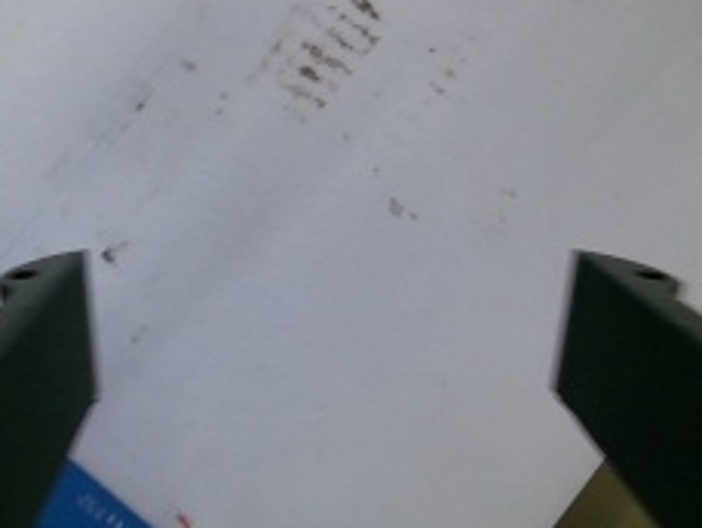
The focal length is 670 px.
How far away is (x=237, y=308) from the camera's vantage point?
1.064 feet

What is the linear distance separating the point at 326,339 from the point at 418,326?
0.153ft

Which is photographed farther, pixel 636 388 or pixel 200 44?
pixel 200 44

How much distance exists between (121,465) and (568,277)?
247 millimetres

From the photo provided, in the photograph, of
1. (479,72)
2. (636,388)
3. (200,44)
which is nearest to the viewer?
(636,388)

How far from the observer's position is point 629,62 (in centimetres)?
36.7

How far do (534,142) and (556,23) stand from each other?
6.4cm

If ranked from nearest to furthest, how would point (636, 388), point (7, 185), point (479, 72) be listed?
1. point (636, 388)
2. point (7, 185)
3. point (479, 72)

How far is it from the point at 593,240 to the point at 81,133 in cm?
26.4

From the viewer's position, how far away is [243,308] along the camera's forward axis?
32.5 centimetres

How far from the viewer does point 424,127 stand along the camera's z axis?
0.35 metres

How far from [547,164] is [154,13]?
21.3cm

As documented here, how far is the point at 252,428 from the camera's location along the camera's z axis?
322mm

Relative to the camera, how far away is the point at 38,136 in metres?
0.31

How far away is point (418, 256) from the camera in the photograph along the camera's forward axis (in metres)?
0.34

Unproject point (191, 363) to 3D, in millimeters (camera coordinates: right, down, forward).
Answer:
(-79, 49, 319)

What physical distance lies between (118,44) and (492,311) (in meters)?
0.23

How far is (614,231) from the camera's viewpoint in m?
0.36

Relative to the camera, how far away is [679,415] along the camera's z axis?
85mm

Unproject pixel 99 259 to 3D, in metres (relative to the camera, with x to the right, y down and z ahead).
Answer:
(-0.123, -0.002, 0.314)

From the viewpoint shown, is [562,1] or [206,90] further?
[562,1]

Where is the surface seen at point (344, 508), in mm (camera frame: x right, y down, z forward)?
(-4, 120, 328)
